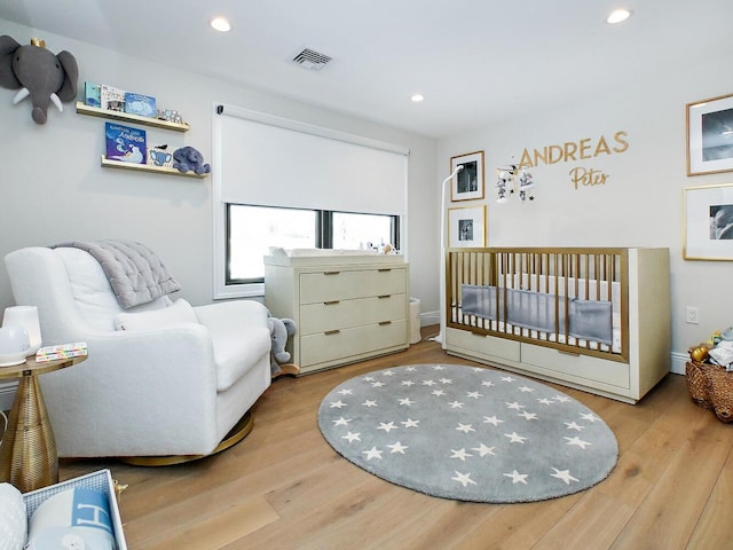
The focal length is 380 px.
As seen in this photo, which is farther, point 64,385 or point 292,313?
point 292,313

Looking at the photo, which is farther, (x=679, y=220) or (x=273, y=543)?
(x=679, y=220)

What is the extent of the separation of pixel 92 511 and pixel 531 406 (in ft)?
6.53

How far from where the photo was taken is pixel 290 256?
267 cm

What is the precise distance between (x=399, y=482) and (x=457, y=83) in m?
2.66

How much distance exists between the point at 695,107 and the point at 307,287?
2901 mm

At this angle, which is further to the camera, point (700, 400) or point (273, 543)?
point (700, 400)

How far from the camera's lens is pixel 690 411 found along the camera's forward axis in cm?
205

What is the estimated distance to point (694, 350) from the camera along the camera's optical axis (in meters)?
2.19

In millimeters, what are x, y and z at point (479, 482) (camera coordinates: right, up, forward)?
(428, -789, 1442)

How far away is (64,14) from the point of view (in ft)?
6.55

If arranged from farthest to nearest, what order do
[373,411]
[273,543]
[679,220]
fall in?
[679,220]
[373,411]
[273,543]

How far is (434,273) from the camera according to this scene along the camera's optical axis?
4301 mm

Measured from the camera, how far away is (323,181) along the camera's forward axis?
10.9 ft

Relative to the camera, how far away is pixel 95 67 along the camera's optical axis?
7.57 feet

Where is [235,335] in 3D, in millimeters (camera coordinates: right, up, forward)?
(-719, -330, 2084)

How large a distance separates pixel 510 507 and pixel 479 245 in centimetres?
282

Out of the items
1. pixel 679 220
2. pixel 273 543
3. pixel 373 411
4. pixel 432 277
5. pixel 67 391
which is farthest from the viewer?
pixel 432 277

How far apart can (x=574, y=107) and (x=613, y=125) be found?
367 millimetres

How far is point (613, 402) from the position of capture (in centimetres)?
218

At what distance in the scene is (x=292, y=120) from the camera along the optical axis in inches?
121

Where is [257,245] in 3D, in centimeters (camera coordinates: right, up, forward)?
(-90, 24, 311)

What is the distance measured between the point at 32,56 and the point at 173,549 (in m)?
2.47
